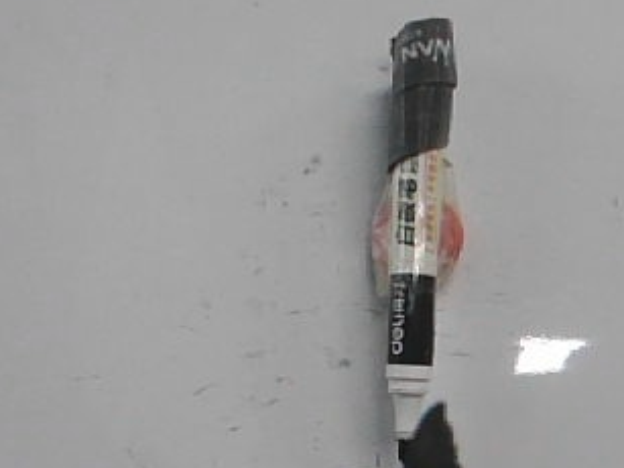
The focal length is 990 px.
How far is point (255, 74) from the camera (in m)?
0.344
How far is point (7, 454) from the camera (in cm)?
33.4
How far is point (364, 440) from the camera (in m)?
0.328
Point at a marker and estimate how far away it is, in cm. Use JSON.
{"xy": [419, 226], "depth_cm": 30.8}
